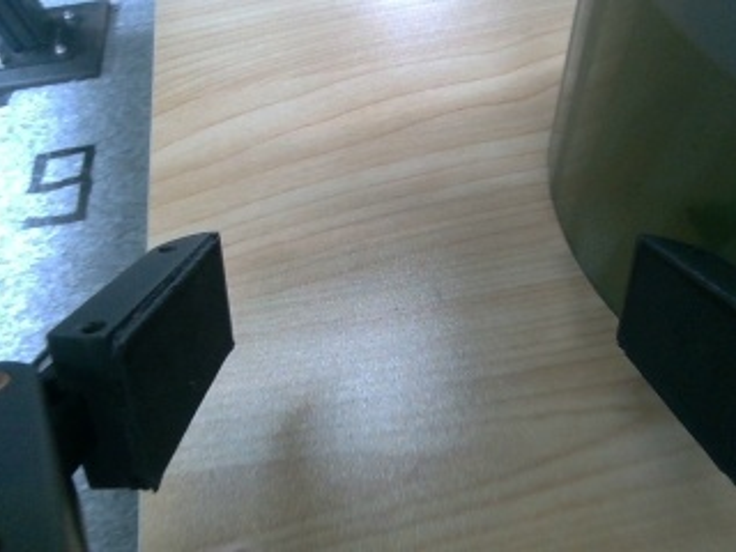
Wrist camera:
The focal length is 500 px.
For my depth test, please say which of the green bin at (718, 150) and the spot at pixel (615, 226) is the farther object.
spot at pixel (615, 226)
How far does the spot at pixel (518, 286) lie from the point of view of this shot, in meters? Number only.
0.134
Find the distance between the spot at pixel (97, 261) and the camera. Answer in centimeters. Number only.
92.4
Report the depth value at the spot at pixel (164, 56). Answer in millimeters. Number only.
195
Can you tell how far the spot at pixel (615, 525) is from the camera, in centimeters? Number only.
10.4
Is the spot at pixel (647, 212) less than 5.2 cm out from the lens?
no
